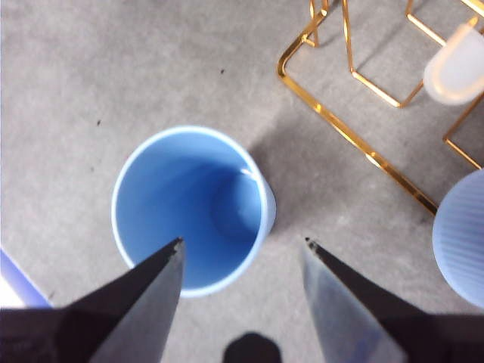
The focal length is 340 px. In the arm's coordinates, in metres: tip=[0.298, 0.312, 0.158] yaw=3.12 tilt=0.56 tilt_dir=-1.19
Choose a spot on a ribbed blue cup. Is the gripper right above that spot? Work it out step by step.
Ribbed blue cup: pixel (457, 234)
Where the gripper would land: (291, 245)
Gap right in the picture ≈ 0.094 m
Gap up in the picture ≈ 0.011 m
Picture right, in the arm's axes = (cos(yaw), sin(yaw)) = (cos(3.12), sin(3.12)) = (-1.000, 0.022)
Picture up, in the arm's axes = (-sin(yaw), cos(yaw)) = (-0.022, -1.000)
Move = gap right · picture right + gap up · picture up = 0.094 · (-1.000, 0.022) + 0.011 · (-0.022, -1.000) = (-0.094, -0.009) m
New position = tip + move = (0.298, 0.312) + (-0.094, -0.009) = (0.204, 0.303) m
Length of the move = √((-0.094)² + (-0.009)²) = 0.094 m
Lined up (within 0.02 m)? 0.094 ≥ 0.02, so no
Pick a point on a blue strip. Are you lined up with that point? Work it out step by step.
Blue strip: pixel (17, 280)
Where the gripper would land: (291, 245)
Gap right in the picture ≈ -0.256 m
Gap up in the picture ≈ -0.038 m
Picture right, in the arm's axes = (cos(yaw), sin(yaw)) = (cos(3.12), sin(3.12)) = (-1.000, 0.022)
Picture up, in the arm's axes = (-sin(yaw), cos(yaw)) = (-0.022, -1.000)
Move = gap right · picture right + gap up · picture up = -0.256 · (-1.000, 0.022) + (-0.038) · (-0.022, -1.000) = (0.257, 0.032) m
New position = tip + move = (0.298, 0.312) + (0.257, 0.032) = (0.555, 0.344) m
Length of the move = √(0.257² + 0.032²) = 0.259 m
Lined up (within 0.02 m)? 0.259 ≥ 0.02, so no
